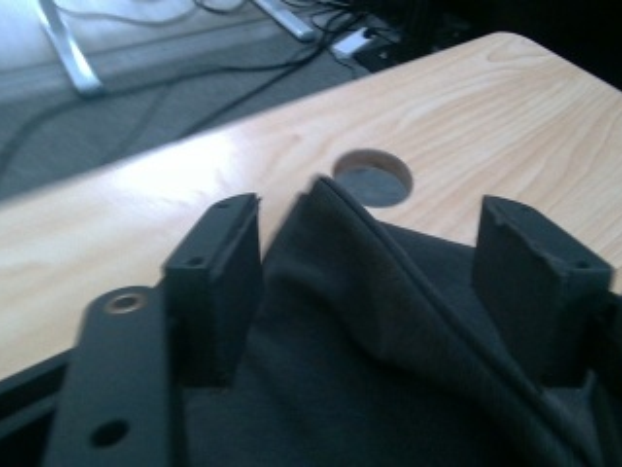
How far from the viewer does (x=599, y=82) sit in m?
0.332

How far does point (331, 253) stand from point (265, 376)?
0.212 ft

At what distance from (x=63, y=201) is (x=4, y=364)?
3.41 inches

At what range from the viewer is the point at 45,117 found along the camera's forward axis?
1.206 metres

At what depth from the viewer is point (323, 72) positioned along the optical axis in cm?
142.0

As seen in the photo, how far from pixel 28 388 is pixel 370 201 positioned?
0.199 meters

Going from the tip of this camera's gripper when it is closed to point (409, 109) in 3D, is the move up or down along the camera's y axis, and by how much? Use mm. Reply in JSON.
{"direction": "up", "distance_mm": 89}

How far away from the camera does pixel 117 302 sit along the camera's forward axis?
7.5 centimetres

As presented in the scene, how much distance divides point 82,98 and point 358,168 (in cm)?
126.2

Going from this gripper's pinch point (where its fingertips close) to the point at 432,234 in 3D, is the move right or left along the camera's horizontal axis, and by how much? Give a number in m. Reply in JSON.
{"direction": "right", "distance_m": 0.048}

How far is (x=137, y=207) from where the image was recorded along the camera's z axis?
0.747ft

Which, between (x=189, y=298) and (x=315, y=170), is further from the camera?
(x=315, y=170)

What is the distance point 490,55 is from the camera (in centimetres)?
34.8

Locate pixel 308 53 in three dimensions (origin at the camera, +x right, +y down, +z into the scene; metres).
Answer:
(-0.008, -0.633, 1.488)

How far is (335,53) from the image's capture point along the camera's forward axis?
4.887 feet

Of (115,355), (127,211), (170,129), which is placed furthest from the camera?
(170,129)

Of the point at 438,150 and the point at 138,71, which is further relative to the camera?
the point at 138,71

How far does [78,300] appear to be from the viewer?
19.4 centimetres

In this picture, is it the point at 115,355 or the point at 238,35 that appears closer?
the point at 115,355

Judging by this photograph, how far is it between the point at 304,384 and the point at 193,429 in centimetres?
4.4

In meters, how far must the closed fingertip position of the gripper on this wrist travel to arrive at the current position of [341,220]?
0.099

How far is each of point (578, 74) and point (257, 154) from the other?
11.15 inches

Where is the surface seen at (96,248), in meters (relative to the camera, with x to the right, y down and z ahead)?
(-0.103, 0.007, 0.211)

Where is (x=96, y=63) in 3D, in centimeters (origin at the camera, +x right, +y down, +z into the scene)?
(-67.3, -53.6, 137.5)

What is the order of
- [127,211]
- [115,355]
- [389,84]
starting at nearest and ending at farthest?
[115,355], [127,211], [389,84]

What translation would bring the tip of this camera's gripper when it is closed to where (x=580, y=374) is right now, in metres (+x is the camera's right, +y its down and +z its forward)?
(0.032, 0.024, -0.036)

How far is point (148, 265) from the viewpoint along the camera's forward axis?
0.206 m
